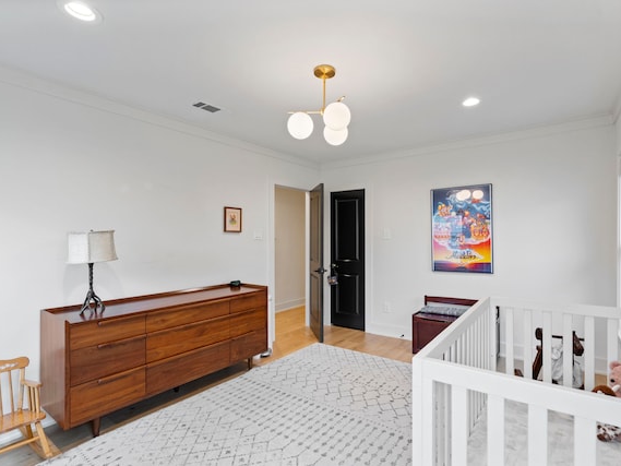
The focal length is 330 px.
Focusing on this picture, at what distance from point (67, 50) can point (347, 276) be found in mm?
3762

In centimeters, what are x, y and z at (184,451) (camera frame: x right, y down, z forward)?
(-75, 132, 204)

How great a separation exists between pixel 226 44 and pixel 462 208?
2974mm

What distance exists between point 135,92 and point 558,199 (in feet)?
12.8

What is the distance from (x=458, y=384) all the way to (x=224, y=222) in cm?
299

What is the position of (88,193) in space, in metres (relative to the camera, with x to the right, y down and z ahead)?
(-1.70, -0.30, 2.64)

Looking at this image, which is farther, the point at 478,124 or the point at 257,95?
the point at 478,124

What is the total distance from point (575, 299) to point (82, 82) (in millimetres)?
4592

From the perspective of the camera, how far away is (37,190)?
2.39 meters

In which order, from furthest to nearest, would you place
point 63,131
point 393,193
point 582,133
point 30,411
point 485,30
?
1. point 393,193
2. point 582,133
3. point 63,131
4. point 30,411
5. point 485,30

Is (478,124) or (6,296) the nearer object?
(6,296)

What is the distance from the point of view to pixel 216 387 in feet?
9.45

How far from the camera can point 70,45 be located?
6.51 feet

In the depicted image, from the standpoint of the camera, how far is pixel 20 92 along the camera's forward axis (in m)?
2.34

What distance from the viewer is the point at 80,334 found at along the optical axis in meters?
2.13

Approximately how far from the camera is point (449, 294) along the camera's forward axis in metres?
3.84

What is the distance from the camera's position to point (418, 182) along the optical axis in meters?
4.08

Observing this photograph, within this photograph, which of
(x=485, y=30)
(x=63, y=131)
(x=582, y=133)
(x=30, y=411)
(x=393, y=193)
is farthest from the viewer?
(x=393, y=193)

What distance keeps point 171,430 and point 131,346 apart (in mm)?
628

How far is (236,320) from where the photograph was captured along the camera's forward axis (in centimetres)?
311

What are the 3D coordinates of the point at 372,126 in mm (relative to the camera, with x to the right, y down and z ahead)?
(629, -1070, 3301)

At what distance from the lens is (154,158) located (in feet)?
10.0

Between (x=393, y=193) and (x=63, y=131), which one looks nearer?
(x=63, y=131)
